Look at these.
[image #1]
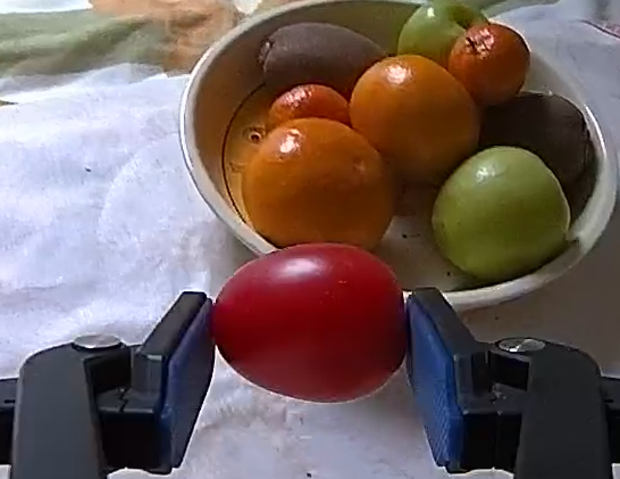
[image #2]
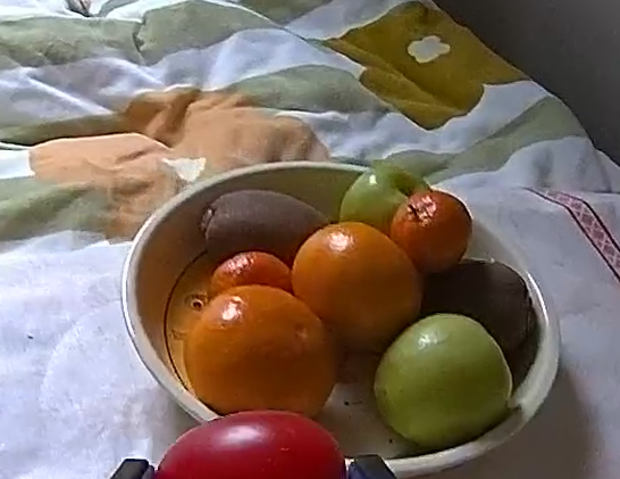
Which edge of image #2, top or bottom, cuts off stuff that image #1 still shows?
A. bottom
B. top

A

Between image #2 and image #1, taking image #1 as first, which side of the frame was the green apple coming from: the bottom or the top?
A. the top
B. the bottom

A

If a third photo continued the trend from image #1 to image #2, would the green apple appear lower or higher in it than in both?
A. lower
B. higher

A

